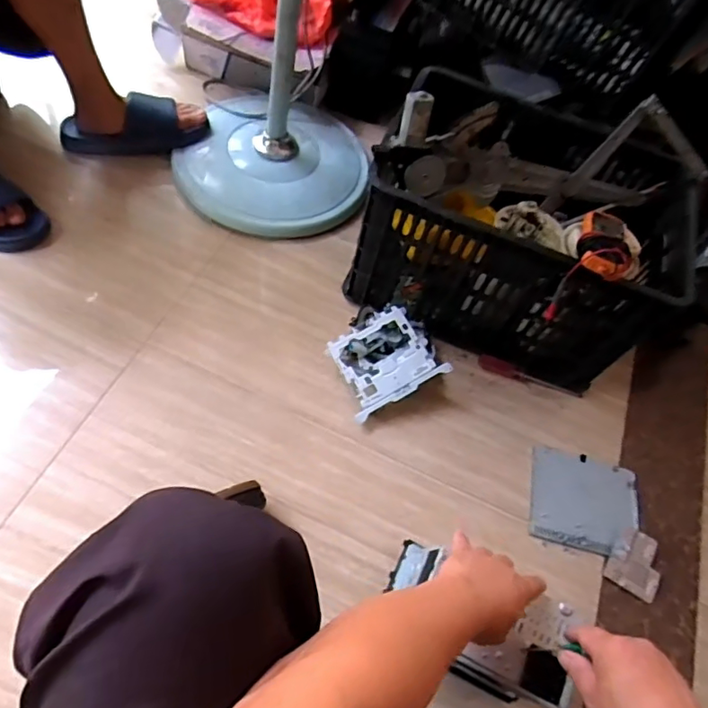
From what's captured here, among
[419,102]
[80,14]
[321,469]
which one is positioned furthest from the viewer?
[80,14]

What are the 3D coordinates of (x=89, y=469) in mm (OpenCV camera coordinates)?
(-383, 167, 807)

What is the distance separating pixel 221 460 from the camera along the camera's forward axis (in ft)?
2.702

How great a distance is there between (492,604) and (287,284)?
66.7 cm

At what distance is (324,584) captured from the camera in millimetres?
757

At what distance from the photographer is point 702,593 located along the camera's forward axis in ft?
2.905

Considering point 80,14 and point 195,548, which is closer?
point 195,548

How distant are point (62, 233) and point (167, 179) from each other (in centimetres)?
23.5

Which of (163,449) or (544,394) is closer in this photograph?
(163,449)

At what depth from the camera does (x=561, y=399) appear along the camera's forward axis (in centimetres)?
100.0

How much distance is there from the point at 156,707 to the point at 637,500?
873 mm

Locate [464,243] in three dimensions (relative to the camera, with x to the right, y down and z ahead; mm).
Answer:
(163, -163, 827)

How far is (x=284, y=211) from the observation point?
1090mm

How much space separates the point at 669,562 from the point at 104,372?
947 millimetres

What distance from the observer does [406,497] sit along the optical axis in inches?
34.11

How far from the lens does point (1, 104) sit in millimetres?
1163

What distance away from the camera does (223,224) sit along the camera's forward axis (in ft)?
3.503

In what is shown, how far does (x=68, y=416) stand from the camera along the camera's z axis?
84.6 centimetres

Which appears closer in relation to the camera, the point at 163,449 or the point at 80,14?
the point at 163,449

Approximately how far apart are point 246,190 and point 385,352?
1.454 ft

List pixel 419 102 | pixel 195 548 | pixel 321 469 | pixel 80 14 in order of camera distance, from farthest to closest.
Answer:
1. pixel 80 14
2. pixel 321 469
3. pixel 419 102
4. pixel 195 548

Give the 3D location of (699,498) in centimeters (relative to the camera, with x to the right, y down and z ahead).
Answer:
(60.2, 25.1, 97.1)

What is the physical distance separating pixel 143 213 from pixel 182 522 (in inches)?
34.97
